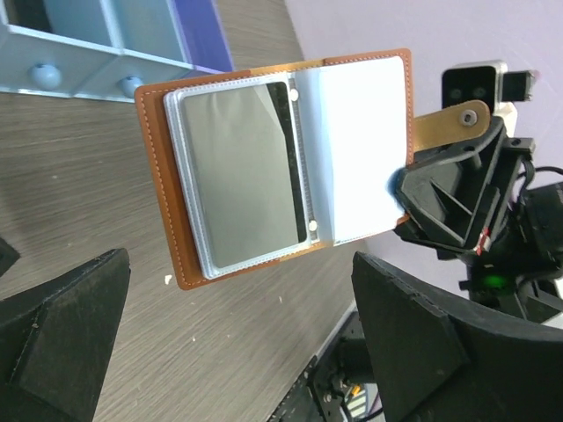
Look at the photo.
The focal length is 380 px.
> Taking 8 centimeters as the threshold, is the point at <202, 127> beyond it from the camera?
yep
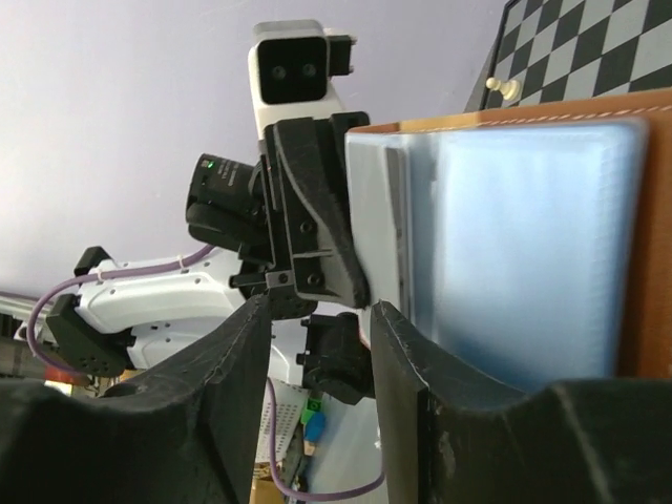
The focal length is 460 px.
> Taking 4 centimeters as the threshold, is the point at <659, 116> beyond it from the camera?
yep
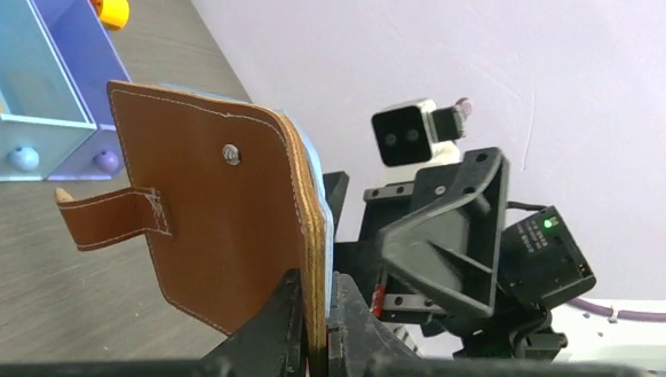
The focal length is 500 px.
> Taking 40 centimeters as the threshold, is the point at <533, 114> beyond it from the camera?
yep
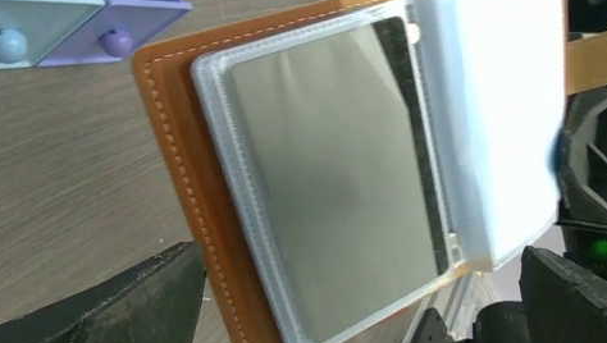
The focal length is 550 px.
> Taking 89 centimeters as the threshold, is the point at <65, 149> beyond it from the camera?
nope
